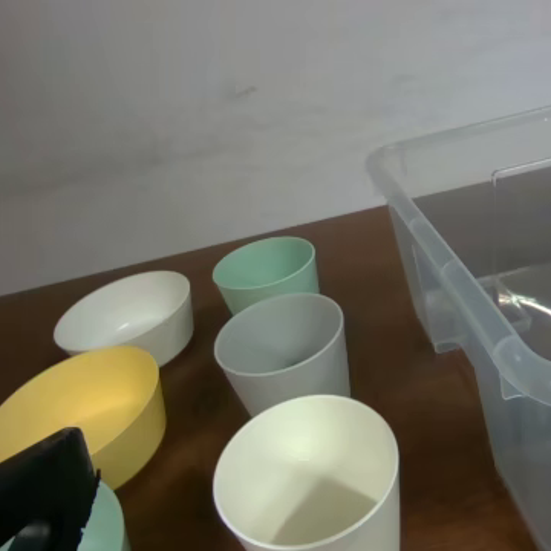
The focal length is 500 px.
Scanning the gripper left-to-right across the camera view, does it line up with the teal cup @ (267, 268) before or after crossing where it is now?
before
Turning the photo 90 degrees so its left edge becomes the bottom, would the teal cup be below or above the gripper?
below
